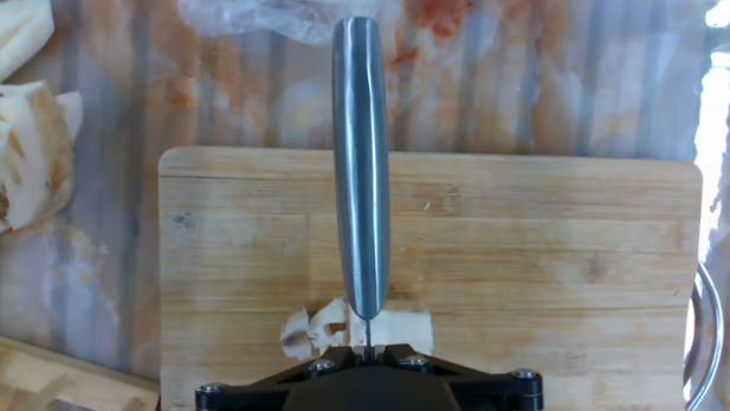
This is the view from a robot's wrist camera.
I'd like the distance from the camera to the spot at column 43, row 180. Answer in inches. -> 11.6 in
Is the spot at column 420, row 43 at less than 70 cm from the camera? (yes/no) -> yes
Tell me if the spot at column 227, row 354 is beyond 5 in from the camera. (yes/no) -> yes
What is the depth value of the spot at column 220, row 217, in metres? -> 0.318 m
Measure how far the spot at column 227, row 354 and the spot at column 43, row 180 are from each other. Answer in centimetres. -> 14.2 cm
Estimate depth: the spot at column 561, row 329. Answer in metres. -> 0.338 m
